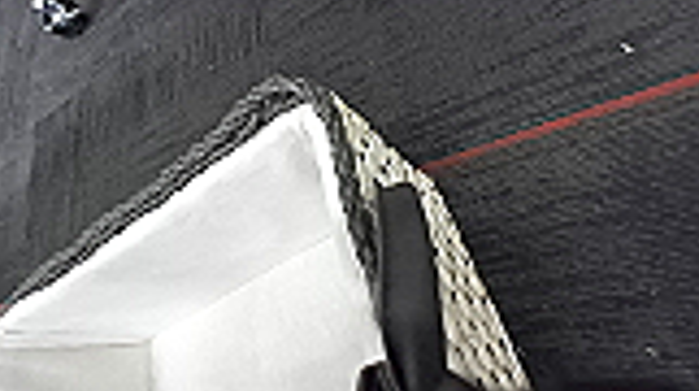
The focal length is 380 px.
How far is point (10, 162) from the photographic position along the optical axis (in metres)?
0.804

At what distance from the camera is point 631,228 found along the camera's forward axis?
252 mm

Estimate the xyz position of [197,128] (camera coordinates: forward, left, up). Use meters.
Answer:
(0.502, 0.203, 0.090)

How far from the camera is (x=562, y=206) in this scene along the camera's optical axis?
0.274 metres

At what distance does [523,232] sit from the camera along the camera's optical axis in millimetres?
283

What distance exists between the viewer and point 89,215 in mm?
598

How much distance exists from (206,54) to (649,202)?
52.3 centimetres

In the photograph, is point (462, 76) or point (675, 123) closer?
point (675, 123)

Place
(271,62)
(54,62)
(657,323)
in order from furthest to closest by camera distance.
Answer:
(54,62) → (271,62) → (657,323)

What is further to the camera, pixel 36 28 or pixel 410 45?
pixel 36 28

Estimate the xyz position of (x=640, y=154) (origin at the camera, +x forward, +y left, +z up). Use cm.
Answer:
(25.8, -19.5, 2.8)

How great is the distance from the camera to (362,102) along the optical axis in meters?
0.379

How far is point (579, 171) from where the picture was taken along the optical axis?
0.273 m

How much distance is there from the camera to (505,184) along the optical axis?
11.67 inches

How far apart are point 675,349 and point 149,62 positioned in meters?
0.701

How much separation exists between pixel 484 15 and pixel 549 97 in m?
0.098

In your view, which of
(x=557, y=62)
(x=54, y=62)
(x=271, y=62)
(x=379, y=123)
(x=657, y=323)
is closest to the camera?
(x=657, y=323)

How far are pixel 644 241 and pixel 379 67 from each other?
259 millimetres

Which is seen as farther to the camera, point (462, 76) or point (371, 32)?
point (371, 32)

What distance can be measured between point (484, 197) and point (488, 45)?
0.433 ft

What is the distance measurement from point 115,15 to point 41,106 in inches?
10.85

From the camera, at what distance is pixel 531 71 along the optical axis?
304mm

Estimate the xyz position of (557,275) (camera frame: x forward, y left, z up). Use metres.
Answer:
(0.266, -0.145, -0.056)
